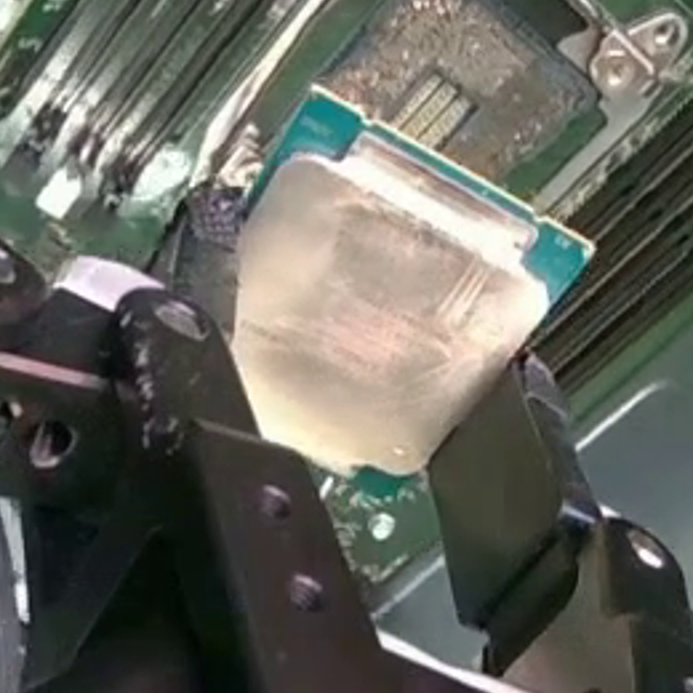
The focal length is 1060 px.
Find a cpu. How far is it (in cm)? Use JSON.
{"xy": [387, 294], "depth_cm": 14.3}
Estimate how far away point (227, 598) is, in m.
0.075
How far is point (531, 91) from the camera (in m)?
0.235
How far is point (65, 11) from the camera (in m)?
0.220
